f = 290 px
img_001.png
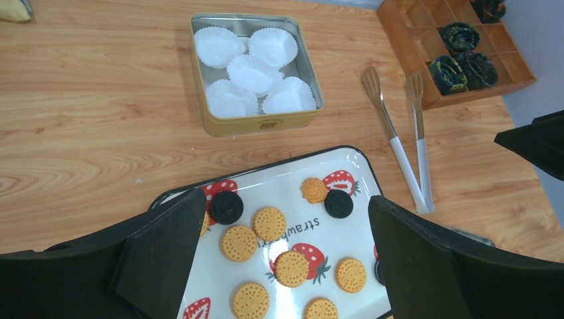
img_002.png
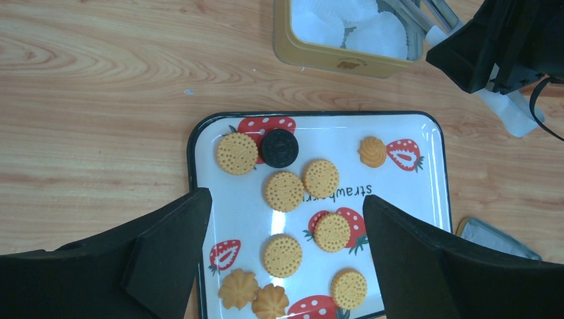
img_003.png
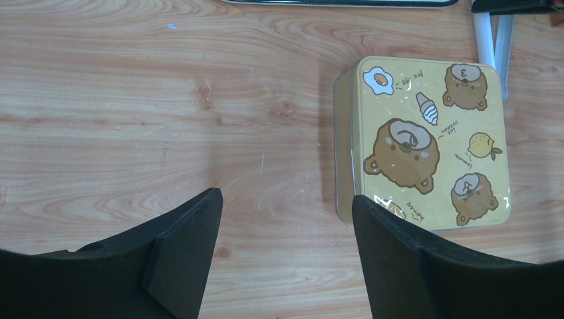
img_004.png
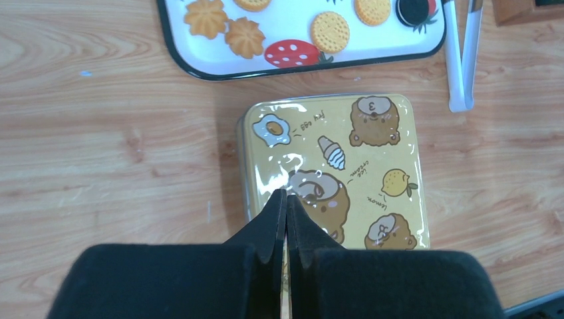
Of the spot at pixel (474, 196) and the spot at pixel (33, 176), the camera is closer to the spot at pixel (33, 176).
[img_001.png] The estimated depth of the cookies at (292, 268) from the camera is forty centimetres.
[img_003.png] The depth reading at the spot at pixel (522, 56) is forty-two centimetres.
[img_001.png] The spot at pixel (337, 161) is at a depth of forty-eight centimetres.
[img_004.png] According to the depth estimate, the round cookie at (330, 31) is thirty-three centimetres from the camera.
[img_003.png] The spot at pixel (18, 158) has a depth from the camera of twenty-six centimetres.
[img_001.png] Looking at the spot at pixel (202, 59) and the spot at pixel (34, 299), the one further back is the spot at pixel (202, 59).
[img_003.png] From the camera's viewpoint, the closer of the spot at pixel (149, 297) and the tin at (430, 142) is the spot at pixel (149, 297).
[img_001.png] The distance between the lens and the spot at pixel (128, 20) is forty-five centimetres.
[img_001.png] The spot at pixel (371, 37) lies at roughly sixty-two centimetres from the camera.
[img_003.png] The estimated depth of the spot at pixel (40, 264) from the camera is four centimetres.
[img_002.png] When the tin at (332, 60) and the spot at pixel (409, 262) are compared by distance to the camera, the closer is the spot at pixel (409, 262).
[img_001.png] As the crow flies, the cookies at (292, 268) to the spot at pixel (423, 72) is forty-six centimetres.
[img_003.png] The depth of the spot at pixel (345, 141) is thirty-one centimetres.
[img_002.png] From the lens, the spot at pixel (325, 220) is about thirty-five centimetres away.
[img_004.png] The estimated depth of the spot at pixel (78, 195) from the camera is twenty-six centimetres.
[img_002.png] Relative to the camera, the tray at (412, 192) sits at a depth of forty-one centimetres.
